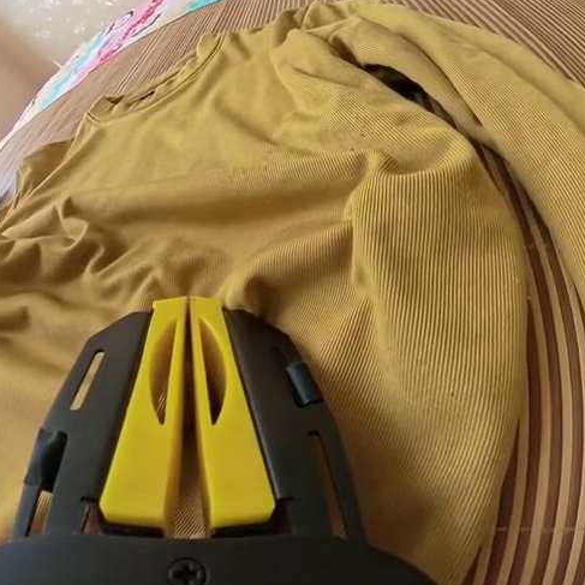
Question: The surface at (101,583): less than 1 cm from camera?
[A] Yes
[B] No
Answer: B

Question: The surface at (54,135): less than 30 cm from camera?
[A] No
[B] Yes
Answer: A

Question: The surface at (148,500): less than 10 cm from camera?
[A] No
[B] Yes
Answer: B

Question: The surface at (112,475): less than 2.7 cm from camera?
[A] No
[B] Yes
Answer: A

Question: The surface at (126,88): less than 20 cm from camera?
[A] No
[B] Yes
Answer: A

